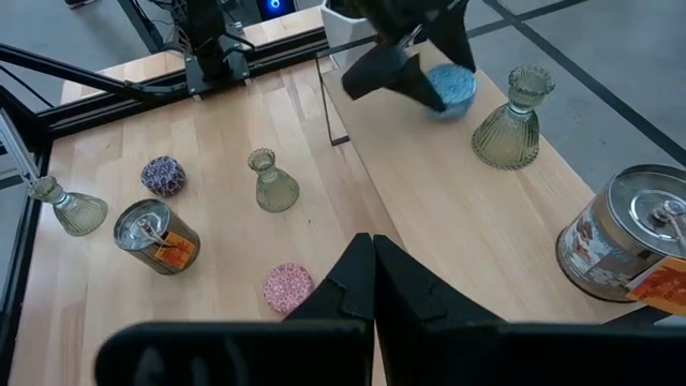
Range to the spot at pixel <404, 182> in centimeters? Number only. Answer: 37.0
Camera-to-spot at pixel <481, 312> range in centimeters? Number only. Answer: 6.2
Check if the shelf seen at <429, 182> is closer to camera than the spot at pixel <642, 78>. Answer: Yes.
